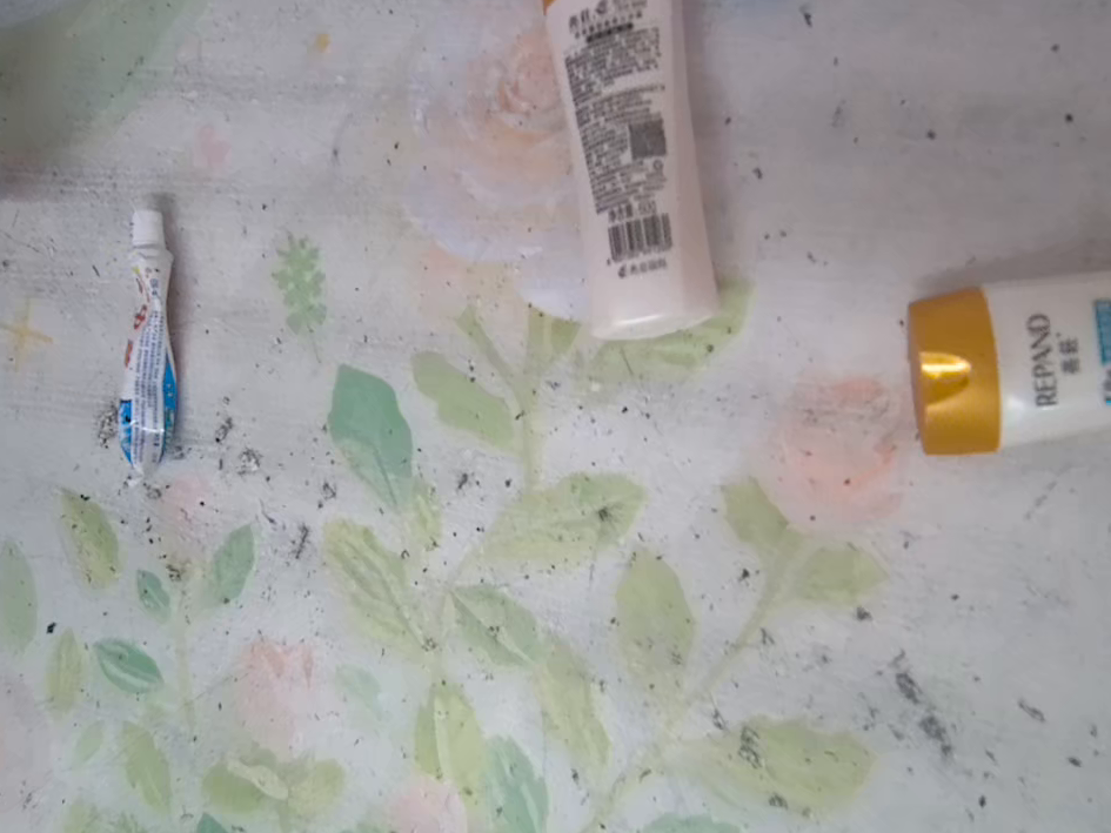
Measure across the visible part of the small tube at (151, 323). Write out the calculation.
Actual span ≈ 10.1 cm
Edges: (143, 475), (159, 200)
Span in pixels = √((159 - 143)² + (475 - 200)²) = 275 px
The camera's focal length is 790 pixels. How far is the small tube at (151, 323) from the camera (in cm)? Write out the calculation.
Distance from the camera = focal length × actual span / span in pixels = 790 × 10.1 / 275 = 29.0 cm
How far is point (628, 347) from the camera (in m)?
0.268
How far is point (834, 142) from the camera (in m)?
0.247
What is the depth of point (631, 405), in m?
0.268
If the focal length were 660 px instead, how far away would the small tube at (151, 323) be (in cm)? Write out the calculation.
Distance from the camera = focal length × actual span / span in pixels = 660 × 10.1 / 275 = 24.2 cm
